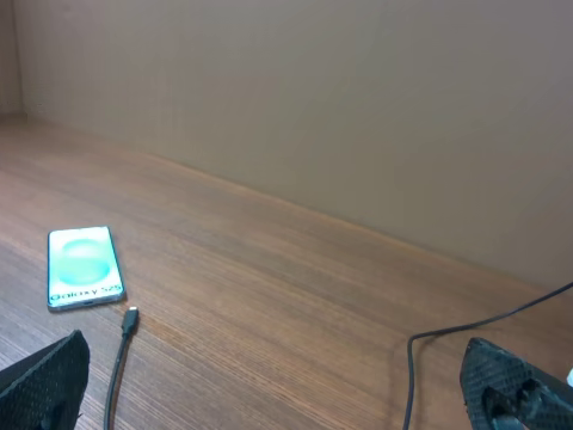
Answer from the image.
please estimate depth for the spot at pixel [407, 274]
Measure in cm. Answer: Maybe 52.6 centimetres.
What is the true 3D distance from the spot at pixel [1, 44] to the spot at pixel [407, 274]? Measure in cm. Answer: About 98.9 centimetres, straight-line.
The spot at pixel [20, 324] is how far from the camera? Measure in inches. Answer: I'd estimate 13.0 inches.
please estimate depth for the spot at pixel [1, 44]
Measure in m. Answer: It's 0.851 metres away.
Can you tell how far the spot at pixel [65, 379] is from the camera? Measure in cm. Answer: Looks like 8.3 centimetres.
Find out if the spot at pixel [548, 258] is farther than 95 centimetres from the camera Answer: No
